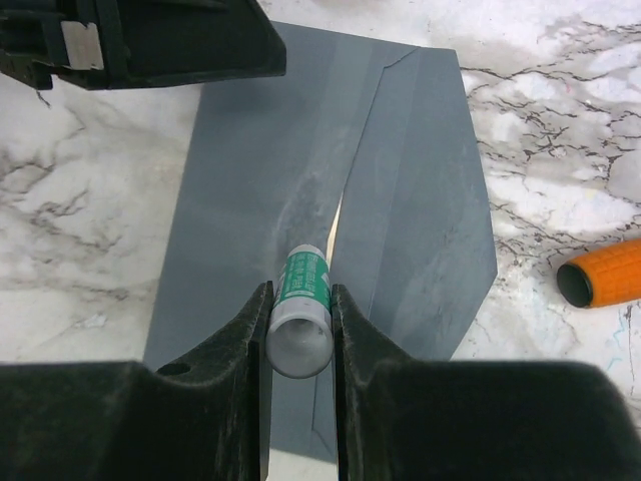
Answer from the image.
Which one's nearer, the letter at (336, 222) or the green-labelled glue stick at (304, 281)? green-labelled glue stick
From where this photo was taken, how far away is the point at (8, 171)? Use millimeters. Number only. 216
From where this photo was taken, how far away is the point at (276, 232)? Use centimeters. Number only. 20
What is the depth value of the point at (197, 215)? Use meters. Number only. 0.21
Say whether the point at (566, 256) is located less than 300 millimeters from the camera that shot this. yes
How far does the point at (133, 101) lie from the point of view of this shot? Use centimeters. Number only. 21
